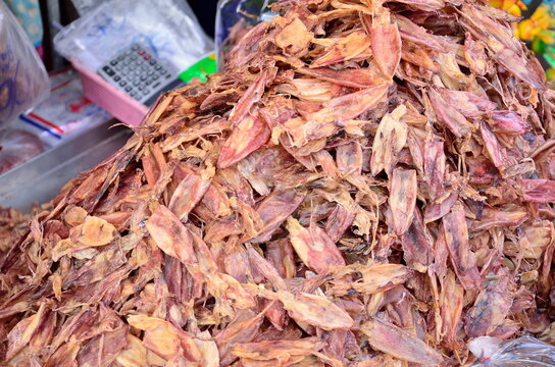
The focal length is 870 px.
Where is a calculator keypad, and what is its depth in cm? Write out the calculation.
Pixel: (136, 72)
Endpoints: (103, 65), (170, 82)
Size in the image = sqrt((170 - 103)**2 + (82 - 65)**2) = 69 px
Actual size ~ 12.0 cm
Depth = focal length * actual size / size in the image = 870 * 12.0 / 69 = 151.3 cm
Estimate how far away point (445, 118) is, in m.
0.907
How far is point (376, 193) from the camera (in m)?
0.894
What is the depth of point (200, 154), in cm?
90.0
